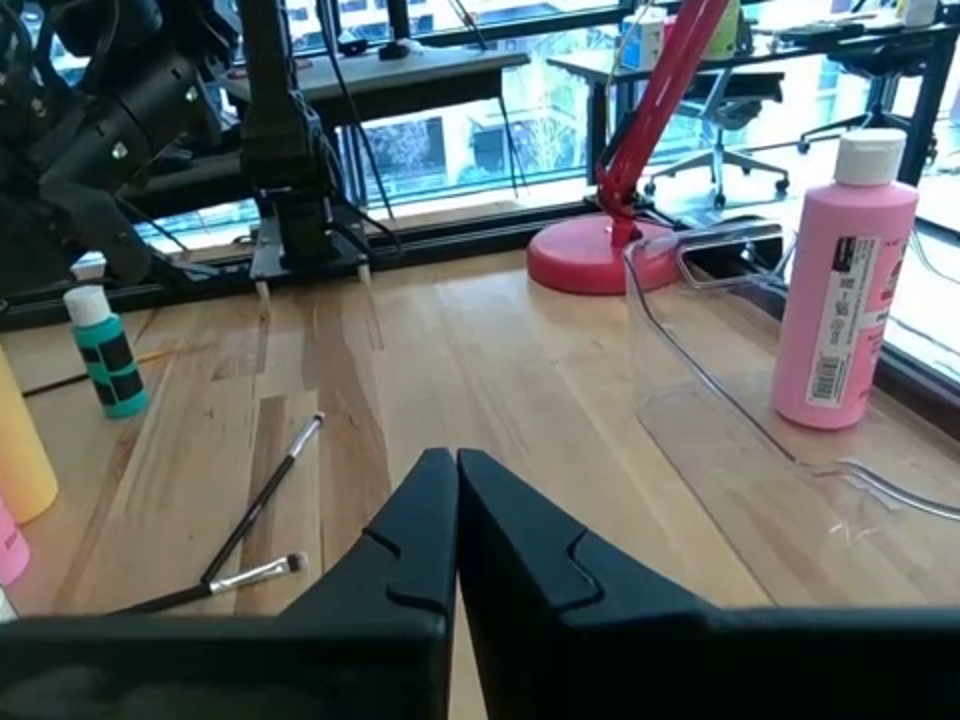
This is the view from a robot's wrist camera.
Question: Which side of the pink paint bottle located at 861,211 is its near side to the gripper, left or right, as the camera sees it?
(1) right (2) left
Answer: 2

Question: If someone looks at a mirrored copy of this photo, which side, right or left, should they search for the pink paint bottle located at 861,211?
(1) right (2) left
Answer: 2

